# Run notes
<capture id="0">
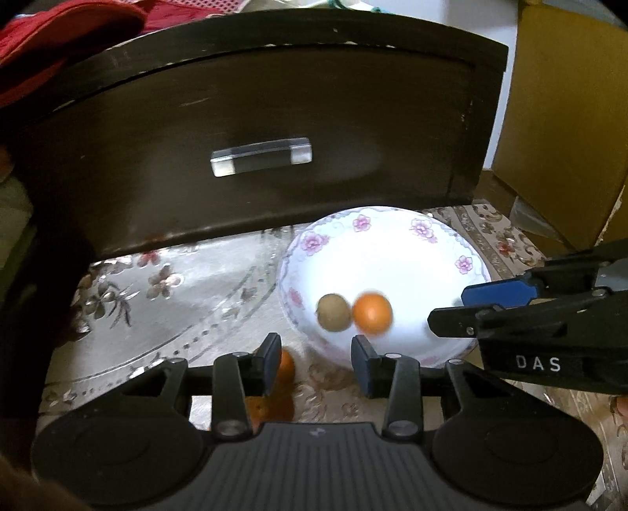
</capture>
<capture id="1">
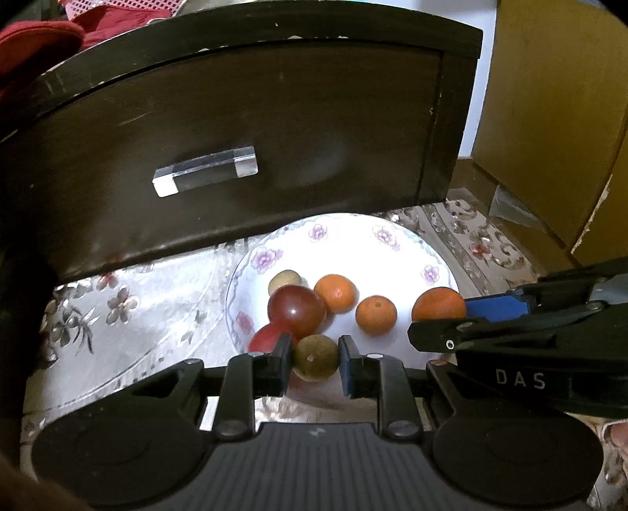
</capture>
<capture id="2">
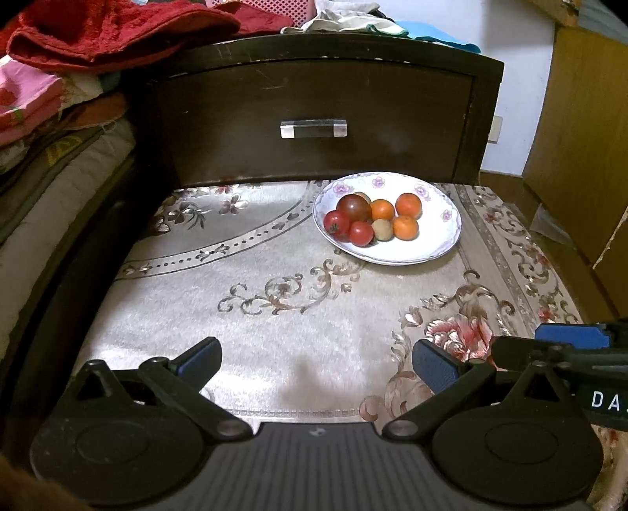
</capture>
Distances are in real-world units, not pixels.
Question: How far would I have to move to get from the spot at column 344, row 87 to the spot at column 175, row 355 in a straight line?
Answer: 37.0 cm

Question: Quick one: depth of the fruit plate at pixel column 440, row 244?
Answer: 31.1 cm

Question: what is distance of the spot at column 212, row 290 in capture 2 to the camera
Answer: 30.1 cm

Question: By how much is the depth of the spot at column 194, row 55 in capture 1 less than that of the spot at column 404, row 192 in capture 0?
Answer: 16.3 cm

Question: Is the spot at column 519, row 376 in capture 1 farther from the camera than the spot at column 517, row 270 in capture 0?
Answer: no

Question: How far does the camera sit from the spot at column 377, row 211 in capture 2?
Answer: 33.7 cm

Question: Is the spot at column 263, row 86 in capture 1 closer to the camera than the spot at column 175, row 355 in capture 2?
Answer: yes

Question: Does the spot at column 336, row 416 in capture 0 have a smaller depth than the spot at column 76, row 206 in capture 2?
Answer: yes

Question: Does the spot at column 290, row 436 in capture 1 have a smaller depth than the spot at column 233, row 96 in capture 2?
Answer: yes

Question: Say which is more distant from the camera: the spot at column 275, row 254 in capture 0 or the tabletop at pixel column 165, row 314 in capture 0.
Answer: the spot at column 275, row 254 in capture 0

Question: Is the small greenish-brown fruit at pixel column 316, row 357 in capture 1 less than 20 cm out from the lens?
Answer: yes

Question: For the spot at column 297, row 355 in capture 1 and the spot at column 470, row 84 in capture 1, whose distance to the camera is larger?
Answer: the spot at column 470, row 84 in capture 1

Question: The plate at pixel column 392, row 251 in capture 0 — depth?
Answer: 28.0 cm

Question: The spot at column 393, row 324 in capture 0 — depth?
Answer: 22.7 cm

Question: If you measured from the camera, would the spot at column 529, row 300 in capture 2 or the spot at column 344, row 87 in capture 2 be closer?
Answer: the spot at column 529, row 300 in capture 2

